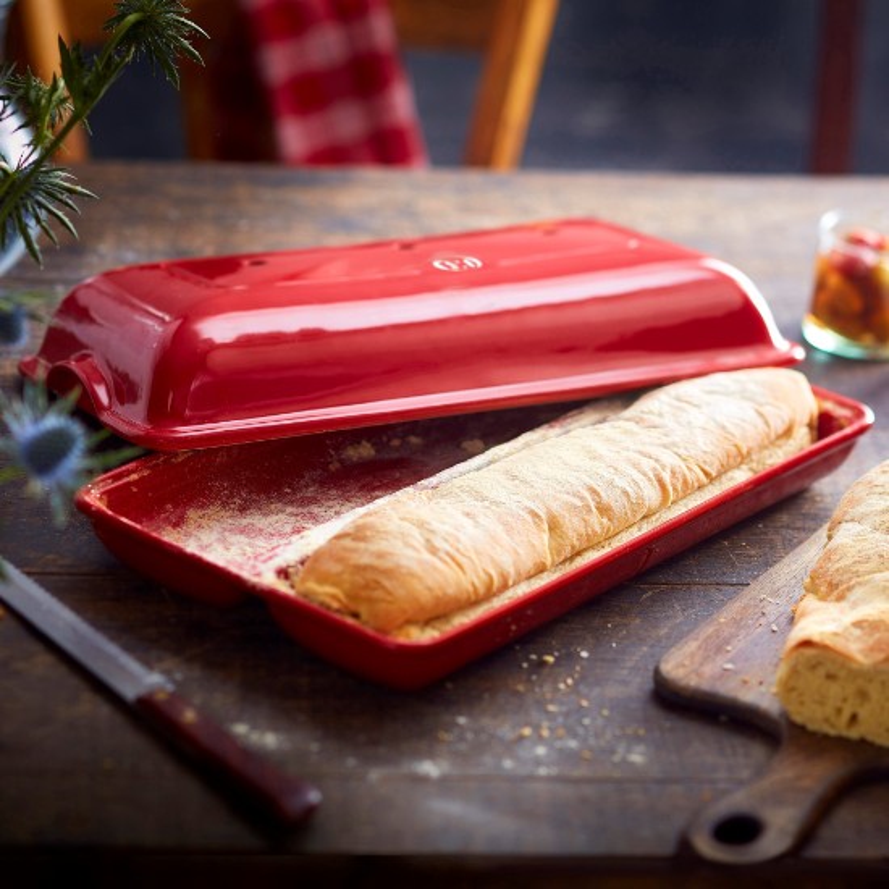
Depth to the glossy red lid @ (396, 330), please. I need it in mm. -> Around 1111 millimetres
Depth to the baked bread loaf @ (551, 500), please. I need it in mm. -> Around 998 millimetres
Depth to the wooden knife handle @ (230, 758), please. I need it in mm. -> Around 870 millimetres
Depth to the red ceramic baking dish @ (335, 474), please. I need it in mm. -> Around 1115 millimetres
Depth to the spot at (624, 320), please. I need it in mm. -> Around 1185 millimetres
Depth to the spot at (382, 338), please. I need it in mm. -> Around 1105 millimetres
